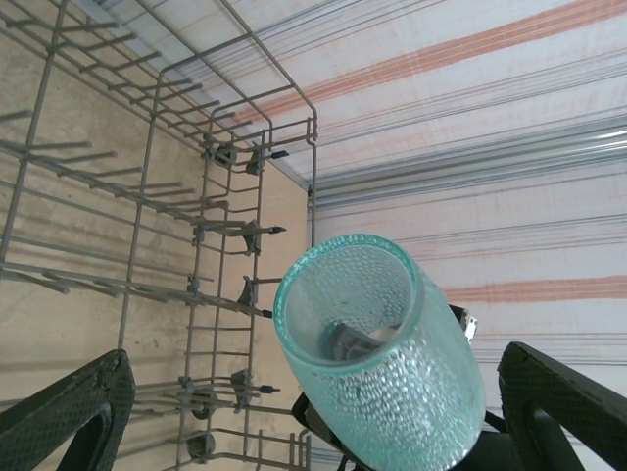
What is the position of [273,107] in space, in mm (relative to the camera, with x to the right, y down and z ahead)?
(-58, -205, 623)

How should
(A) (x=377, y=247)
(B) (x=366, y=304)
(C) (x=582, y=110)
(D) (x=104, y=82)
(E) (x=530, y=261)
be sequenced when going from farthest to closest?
(E) (x=530, y=261), (C) (x=582, y=110), (D) (x=104, y=82), (B) (x=366, y=304), (A) (x=377, y=247)

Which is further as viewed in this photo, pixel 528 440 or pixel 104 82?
pixel 104 82

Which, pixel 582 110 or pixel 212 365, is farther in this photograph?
pixel 582 110

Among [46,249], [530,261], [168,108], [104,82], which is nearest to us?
[46,249]

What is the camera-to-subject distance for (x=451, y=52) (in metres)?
0.507

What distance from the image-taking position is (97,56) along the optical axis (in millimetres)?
404

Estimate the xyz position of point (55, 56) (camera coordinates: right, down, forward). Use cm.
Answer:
(-24.5, -17.0, 36.4)

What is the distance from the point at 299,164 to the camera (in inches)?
31.59

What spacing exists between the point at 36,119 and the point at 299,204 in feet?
1.685

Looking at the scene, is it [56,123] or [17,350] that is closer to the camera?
[17,350]

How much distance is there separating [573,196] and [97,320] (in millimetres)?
755

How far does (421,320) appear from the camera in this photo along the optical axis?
4.59 inches

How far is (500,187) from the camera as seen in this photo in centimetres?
72.8

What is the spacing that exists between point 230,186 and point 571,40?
49.8cm

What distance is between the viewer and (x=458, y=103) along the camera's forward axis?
0.606 meters

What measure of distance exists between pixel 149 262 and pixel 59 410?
0.390 metres

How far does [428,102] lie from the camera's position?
1.987ft

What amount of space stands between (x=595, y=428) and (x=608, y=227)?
28.93 inches

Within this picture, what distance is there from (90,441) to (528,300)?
2.370ft

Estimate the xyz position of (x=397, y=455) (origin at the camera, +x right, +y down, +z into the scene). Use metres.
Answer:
(0.034, 0.086, 0.146)

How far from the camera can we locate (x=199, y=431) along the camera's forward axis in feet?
1.504

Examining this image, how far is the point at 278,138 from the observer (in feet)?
2.338
